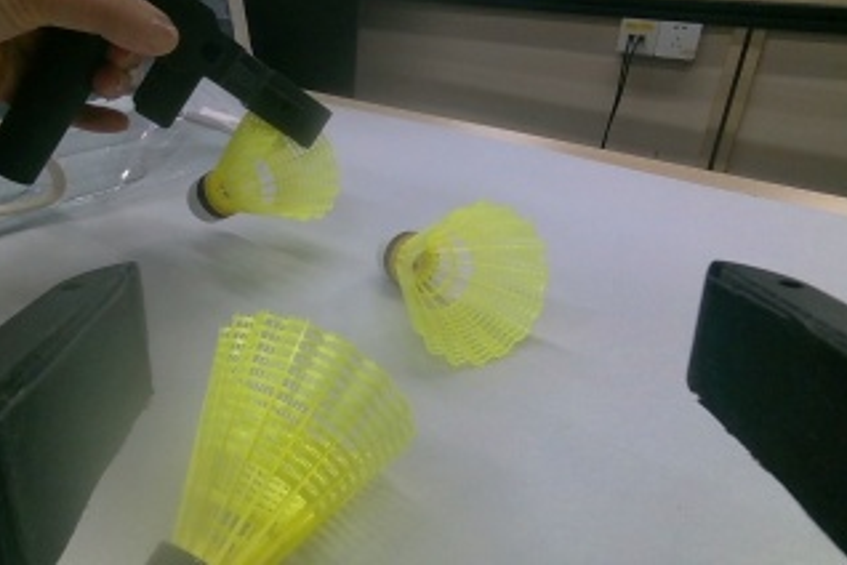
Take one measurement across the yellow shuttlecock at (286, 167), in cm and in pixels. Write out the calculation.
Actual size ≈ 6.3 cm
Endpoints: (218, 162), (340, 171)
Size in pixels = √((340 − 218)² + (171 − 162)²) = 122 px
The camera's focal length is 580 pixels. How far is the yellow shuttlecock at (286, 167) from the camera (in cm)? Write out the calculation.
Distance from the camera = focal length × actual size ÷ size in pixels = 580 × 6.3 ÷ 122 = 30.0 cm
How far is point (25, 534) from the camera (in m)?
0.06
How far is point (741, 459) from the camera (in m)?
0.19
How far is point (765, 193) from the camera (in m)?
0.45
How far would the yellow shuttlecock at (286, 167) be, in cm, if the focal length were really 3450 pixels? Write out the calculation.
Distance from the camera = focal length × actual size ÷ size in pixels = 3450 × 6.3 ÷ 122 = 178.2 cm
